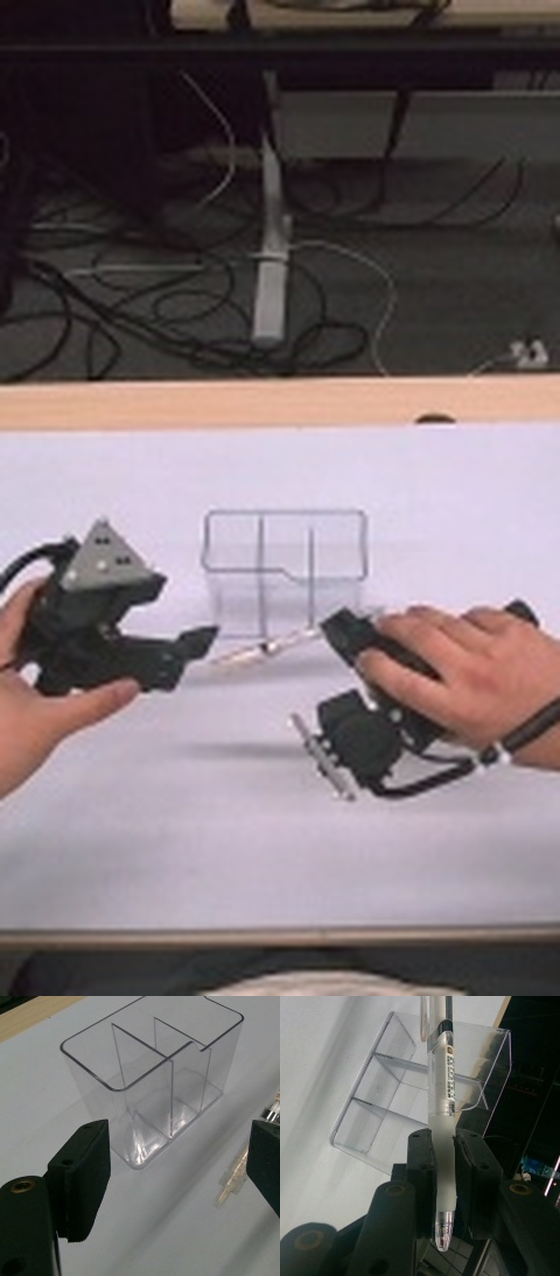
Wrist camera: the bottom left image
Prompt: Which one's nearer, pixel [246, 1080] or pixel [199, 1175]?
Response: Pixel [199, 1175]

Prompt: Estimate the camera's range to pixel [54, 1172]. I need it in cm. No need to be exact. Don't use digits.
Response: Eight centimetres

Prompt: Find the distance between pixel [23, 1238] and the camera. I need it in cm. No need to be exact. Don't use digits.
Response: Six centimetres

Prompt: Estimate how far from the lens pixel [235, 1255] is. I need it in cm. No need to be exact. Don't use digits.
Response: Eighteen centimetres

Prompt: Has pixel [48, 1139] got more than 50 centimetres of space between it and the camera?
Response: No

